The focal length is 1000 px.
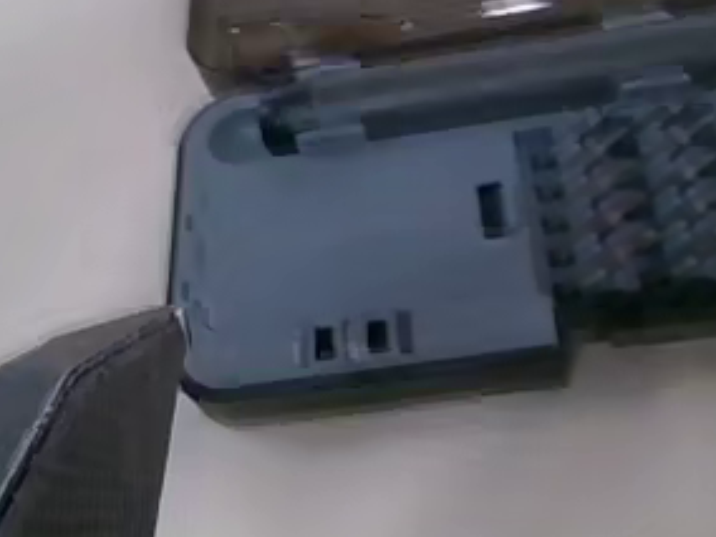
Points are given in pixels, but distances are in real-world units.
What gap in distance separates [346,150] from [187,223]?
0.04 metres

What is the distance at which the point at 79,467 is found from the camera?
0.236ft

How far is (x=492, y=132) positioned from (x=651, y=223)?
4.2cm

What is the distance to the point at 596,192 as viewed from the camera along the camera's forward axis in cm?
20.6

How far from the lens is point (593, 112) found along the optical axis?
0.22 metres

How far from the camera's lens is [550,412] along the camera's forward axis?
0.20 m

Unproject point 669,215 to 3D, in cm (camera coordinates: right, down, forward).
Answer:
(6.3, -1.1, 20.0)

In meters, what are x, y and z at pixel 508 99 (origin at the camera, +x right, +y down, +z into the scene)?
(0.034, -0.038, 0.224)

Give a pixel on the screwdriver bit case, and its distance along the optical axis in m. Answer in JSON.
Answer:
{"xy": [351, 253], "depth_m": 0.209}

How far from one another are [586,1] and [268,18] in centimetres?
8.2

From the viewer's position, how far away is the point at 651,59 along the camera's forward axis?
222 mm

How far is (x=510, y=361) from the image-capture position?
19.2 cm

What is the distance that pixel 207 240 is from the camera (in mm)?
218

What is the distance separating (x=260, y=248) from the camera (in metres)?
0.21

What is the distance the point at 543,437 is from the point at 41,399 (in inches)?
5.39
